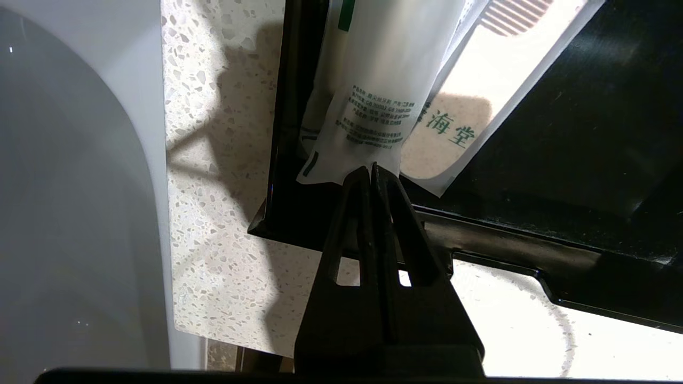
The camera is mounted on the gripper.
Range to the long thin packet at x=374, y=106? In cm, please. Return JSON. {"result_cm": 12.8}
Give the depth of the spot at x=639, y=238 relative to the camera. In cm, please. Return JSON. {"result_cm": 17.0}
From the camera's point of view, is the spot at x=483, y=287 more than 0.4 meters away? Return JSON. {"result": false}
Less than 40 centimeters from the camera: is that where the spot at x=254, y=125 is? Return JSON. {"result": true}
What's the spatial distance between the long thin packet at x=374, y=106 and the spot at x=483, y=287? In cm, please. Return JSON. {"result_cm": 14.2}
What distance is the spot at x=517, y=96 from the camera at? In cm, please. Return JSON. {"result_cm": 13.7}
